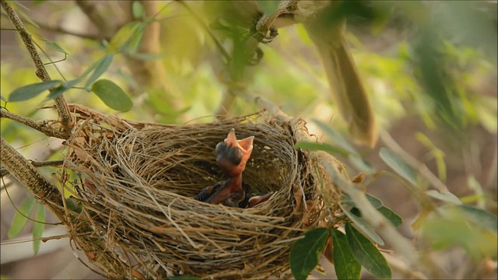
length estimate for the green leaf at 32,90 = 26 mm
